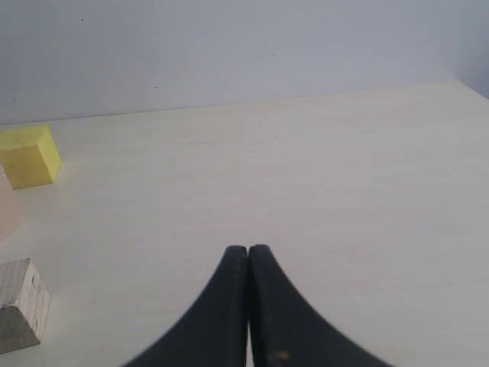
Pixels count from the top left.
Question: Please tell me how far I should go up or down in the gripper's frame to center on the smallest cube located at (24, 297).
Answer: The up/down offset of the smallest cube located at (24, 297) from the tool axis, in the end effector's frame, is 12.2 cm down.

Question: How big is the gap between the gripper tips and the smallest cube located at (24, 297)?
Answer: The fingertips are 25.2 cm from the smallest cube located at (24, 297).

